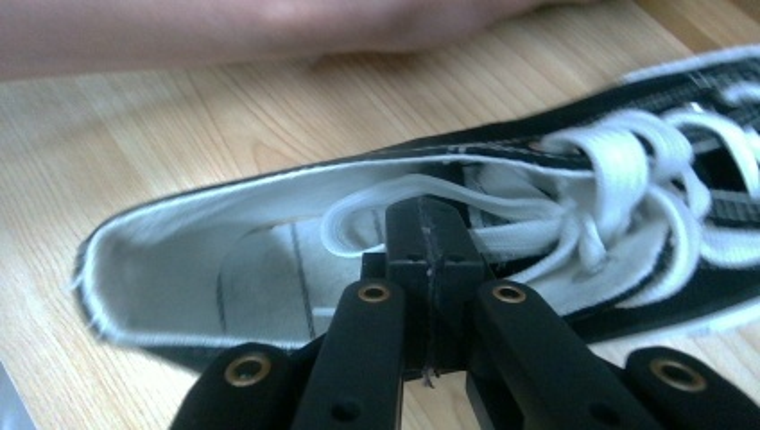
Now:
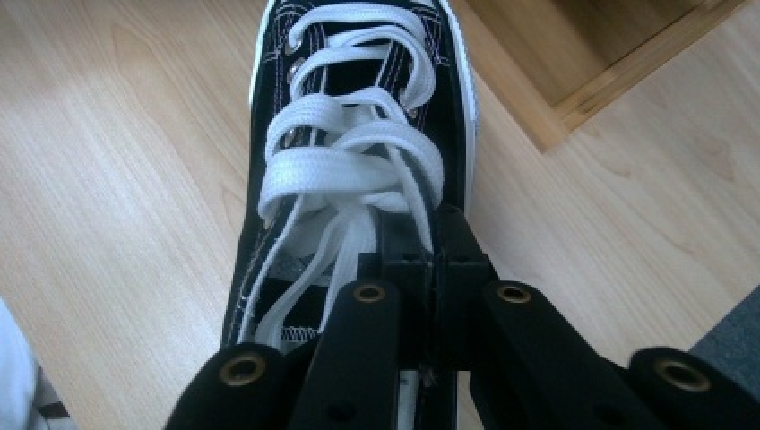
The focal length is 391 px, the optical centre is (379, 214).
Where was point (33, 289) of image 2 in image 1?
out of view
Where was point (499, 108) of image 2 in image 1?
out of view
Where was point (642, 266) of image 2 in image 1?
out of view
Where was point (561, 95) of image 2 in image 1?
out of view
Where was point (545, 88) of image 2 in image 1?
out of view
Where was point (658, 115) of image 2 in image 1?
out of view
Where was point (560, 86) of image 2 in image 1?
out of view
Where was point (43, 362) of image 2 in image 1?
out of view
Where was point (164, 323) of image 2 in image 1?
out of view
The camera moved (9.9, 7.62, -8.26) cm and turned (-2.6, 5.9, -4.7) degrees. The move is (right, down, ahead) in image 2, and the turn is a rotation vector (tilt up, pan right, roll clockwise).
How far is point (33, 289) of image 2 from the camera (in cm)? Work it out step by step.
Same point in image 1: out of view, so can't triangulate
Depth ≈ 21.1 cm
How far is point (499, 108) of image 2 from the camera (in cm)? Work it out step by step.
Same point in image 1: out of view, so can't triangulate
Depth ≈ 26.1 cm
